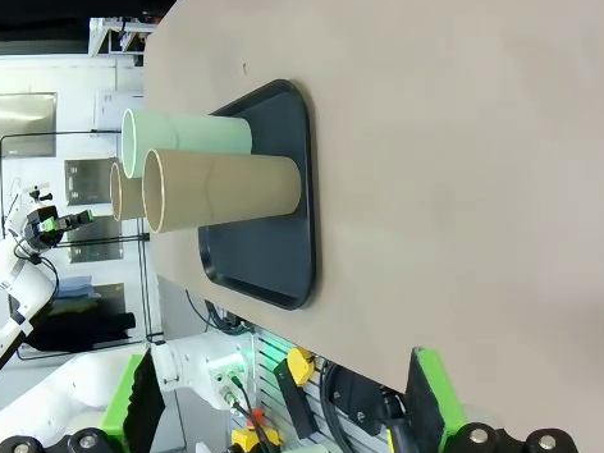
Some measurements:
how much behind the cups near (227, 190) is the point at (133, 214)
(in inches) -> approximately 7.2 in
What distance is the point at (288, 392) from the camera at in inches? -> approximately 32.7 in
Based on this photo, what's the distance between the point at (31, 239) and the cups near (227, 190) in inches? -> approximately 26.0 in
